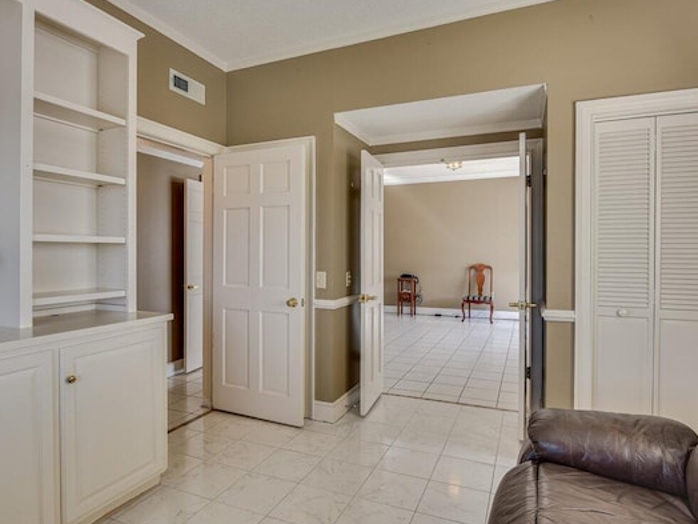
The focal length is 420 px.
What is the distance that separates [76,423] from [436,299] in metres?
7.50

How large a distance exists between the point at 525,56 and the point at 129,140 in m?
2.48

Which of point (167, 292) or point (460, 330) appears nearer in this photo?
point (167, 292)

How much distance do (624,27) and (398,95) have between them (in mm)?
1369

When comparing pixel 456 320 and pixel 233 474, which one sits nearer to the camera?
pixel 233 474

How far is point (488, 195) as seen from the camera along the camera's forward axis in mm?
8233

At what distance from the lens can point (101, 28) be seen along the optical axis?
214 cm

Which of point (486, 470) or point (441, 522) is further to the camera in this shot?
point (486, 470)

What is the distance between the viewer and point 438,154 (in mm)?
3837

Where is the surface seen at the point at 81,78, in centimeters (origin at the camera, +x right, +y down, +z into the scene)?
(-153, -105, 232)

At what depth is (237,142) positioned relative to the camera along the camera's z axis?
352 cm

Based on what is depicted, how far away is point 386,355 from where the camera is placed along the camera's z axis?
5.47 meters

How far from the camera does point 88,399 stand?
1.87 m

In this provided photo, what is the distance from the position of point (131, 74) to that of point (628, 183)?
293 cm

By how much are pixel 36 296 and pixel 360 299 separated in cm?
214

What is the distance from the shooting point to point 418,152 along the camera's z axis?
391 cm

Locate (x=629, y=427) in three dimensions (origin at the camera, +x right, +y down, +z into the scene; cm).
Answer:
(105, 62, 161)

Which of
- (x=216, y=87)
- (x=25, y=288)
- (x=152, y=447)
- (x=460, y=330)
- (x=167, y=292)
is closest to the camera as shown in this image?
(x=25, y=288)

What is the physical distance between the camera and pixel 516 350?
5805mm

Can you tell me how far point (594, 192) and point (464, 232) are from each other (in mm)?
5970

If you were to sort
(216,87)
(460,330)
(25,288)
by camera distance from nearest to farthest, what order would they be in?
(25,288) < (216,87) < (460,330)

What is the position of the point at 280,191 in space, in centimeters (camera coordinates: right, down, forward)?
(-53, -54, 316)

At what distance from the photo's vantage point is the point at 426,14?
2.80 metres
